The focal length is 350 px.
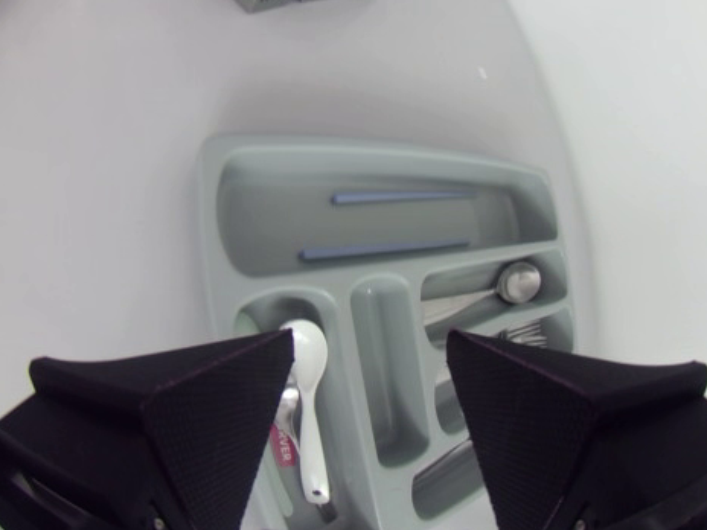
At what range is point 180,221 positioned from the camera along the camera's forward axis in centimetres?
18.9

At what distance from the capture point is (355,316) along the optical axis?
0.235m

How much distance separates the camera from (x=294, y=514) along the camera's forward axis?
7.43 inches

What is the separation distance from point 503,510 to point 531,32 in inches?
34.07

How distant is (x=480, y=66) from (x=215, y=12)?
0.379 m

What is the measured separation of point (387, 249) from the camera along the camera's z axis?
0.872 feet

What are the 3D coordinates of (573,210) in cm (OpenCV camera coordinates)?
(39.3, -9.3, 52.6)

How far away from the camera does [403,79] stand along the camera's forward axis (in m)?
0.318

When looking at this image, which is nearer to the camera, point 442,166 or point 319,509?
point 319,509

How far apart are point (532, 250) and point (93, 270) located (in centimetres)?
34.5

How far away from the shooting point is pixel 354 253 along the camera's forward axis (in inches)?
9.78

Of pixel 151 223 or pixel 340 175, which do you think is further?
pixel 340 175

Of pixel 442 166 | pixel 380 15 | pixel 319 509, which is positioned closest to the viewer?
pixel 319 509

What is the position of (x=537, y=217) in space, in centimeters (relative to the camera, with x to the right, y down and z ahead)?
(20.8, -5.3, 35.2)

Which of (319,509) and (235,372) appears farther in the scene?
(319,509)

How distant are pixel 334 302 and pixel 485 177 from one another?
0.215 meters

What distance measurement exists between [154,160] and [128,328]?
10.2 centimetres

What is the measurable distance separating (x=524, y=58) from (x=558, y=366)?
727mm

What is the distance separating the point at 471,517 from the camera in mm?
285

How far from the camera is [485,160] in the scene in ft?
0.906

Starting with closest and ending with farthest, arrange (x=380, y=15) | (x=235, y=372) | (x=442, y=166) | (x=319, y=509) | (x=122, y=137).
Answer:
(x=235, y=372), (x=122, y=137), (x=319, y=509), (x=442, y=166), (x=380, y=15)

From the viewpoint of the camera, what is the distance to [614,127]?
478 mm

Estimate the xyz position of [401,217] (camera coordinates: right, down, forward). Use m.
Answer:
(0.040, -0.040, 0.285)
